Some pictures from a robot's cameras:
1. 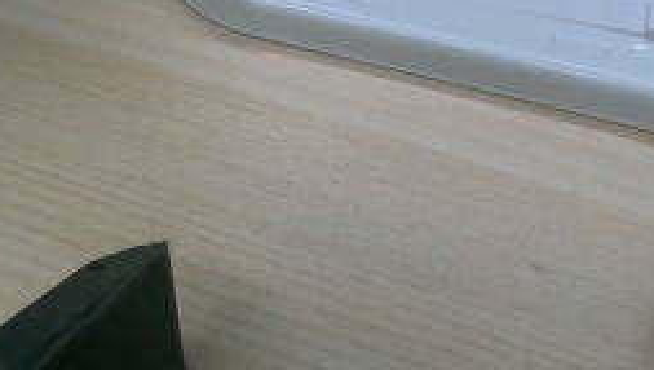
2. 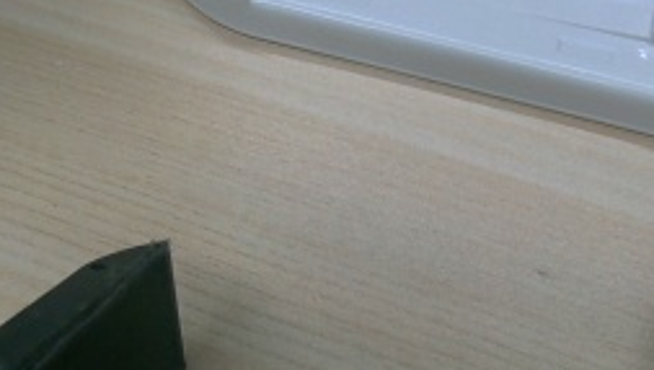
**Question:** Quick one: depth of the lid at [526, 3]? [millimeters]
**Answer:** Around 124 mm.

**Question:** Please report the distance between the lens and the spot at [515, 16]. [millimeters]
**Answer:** Around 118 mm.

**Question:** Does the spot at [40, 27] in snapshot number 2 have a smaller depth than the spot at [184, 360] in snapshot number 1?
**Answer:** No.

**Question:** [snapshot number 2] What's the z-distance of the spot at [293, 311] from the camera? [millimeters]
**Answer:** Around 101 mm.

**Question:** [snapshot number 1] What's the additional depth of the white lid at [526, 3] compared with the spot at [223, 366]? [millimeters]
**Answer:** Around 26 mm.

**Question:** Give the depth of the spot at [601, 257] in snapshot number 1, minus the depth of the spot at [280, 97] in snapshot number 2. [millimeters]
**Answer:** -28 mm.

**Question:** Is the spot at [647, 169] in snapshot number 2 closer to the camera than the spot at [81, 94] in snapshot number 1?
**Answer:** Yes.

